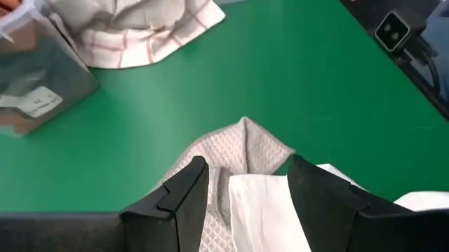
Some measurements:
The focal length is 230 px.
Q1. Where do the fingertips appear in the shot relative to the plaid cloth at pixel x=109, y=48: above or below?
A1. below

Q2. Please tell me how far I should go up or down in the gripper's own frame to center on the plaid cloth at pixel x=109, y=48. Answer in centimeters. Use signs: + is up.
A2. 5.2

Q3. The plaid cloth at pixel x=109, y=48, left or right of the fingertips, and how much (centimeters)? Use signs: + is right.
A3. -21.6

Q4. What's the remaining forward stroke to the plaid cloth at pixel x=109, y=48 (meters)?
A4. 0.320

